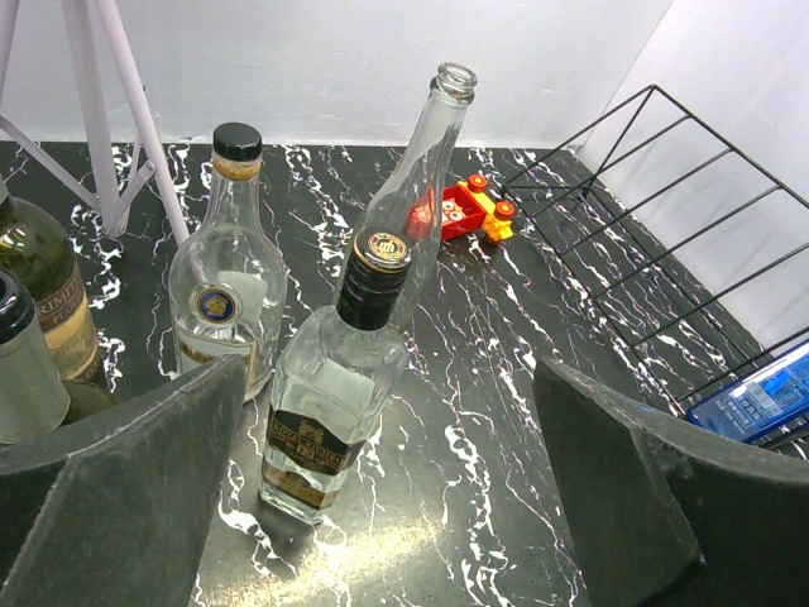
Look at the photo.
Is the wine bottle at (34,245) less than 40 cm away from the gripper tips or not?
yes

